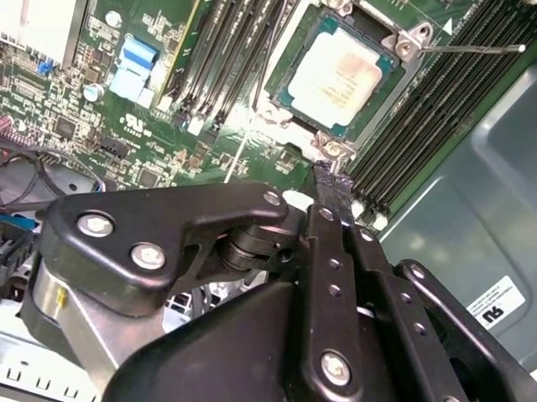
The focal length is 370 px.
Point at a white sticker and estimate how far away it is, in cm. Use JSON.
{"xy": [502, 299], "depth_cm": 15.9}
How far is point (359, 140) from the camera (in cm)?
23.3
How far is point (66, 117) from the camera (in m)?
0.230
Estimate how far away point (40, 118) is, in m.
0.230
